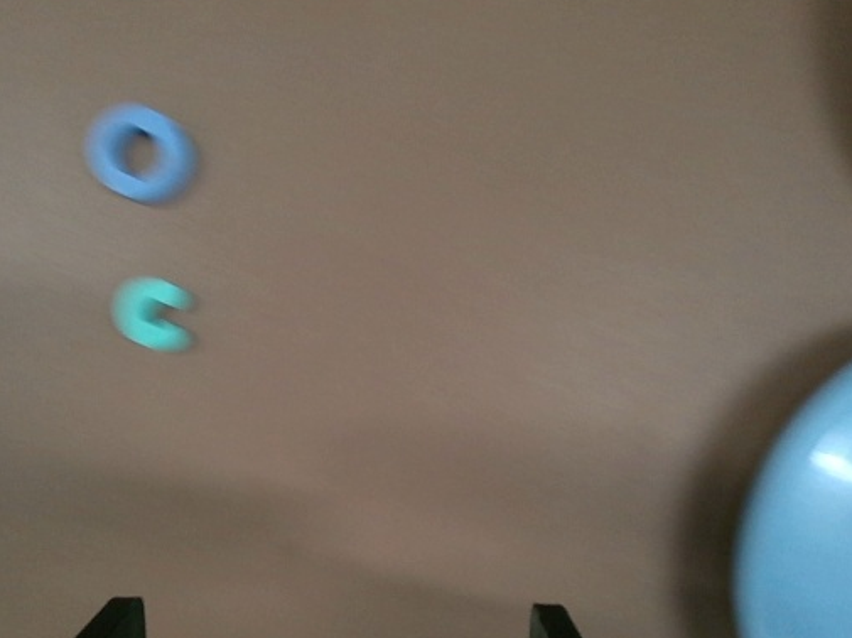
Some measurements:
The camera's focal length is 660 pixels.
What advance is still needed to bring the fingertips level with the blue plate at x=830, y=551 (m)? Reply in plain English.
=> The blue plate at x=830, y=551 is 0.107 m ahead.
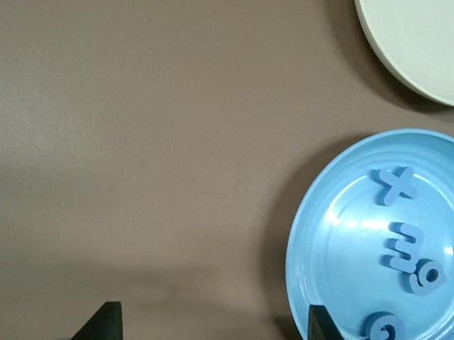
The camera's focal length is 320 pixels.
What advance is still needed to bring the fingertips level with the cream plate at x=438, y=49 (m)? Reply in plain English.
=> The cream plate at x=438, y=49 is 0.112 m ahead.
